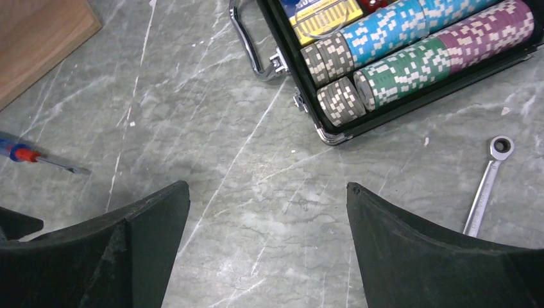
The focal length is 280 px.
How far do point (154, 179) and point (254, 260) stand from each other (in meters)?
0.148

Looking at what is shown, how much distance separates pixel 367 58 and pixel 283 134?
0.110 meters

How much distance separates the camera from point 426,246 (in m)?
0.069

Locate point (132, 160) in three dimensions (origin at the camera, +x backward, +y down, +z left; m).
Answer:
(-0.332, 0.009, 0.173)

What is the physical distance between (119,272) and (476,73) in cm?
28.5

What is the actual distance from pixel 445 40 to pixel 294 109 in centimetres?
14.8

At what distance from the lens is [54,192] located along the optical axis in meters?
0.351

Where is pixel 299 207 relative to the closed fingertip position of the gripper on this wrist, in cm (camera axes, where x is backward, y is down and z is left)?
(-13.4, 3.7, -2.9)

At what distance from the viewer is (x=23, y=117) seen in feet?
1.242

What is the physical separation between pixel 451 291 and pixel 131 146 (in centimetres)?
35.1

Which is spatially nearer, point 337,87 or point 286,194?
point 337,87

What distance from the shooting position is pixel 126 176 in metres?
0.331

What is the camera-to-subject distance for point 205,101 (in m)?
0.322

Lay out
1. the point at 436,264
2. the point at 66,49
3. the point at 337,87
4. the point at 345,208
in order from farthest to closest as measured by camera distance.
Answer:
the point at 66,49 → the point at 345,208 → the point at 337,87 → the point at 436,264

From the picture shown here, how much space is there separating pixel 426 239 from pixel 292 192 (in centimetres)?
21.6

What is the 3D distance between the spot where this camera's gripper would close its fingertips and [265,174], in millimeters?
146

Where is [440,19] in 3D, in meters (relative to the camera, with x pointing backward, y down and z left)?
(-0.241, -0.116, -0.143)

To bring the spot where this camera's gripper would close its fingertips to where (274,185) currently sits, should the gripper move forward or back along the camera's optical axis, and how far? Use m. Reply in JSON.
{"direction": "forward", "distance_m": 0.142}

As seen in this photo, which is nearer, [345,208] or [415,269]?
[415,269]

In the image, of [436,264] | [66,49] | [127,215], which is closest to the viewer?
[436,264]

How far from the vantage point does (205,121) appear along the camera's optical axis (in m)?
0.319

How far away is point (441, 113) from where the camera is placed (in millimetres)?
267

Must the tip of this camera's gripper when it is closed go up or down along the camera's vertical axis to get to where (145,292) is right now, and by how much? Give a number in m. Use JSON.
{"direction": "down", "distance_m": 0.032}

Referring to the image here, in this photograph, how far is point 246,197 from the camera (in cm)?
29.7

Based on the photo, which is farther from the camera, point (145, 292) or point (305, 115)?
point (305, 115)

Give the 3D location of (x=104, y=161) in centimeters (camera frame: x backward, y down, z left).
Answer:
(-34.1, 1.1, 21.2)

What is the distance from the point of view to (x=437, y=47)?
0.755ft
